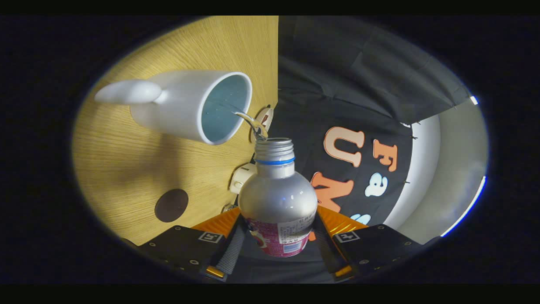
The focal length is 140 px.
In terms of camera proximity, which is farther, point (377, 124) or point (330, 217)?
point (377, 124)

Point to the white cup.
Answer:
[184, 104]

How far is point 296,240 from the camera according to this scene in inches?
4.11

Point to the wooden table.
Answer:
(123, 176)

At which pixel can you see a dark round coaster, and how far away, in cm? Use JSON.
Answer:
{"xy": [171, 206], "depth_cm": 20.7}

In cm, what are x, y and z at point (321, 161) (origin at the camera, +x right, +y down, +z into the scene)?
(27.3, 5.7, 71.2)

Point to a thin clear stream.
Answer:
[250, 120]

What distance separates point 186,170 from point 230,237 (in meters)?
0.211

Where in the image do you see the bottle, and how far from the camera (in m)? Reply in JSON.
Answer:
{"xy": [277, 202], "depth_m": 0.093}

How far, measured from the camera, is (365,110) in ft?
2.193

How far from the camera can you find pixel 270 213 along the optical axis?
0.093m

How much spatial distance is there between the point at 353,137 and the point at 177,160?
79.4cm

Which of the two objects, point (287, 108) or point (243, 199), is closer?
point (243, 199)

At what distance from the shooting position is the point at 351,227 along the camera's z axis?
8.1 cm

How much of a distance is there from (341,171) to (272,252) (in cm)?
69.5

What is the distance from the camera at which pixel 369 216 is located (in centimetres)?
63.7

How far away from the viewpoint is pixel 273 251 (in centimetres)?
11.3

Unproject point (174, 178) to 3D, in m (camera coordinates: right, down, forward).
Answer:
(-0.175, 0.056, 0.210)

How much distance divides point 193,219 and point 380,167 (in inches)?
37.58

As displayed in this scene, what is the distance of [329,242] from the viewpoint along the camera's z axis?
0.071 m

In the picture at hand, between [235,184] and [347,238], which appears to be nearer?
[347,238]

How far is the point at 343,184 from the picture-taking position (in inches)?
26.85
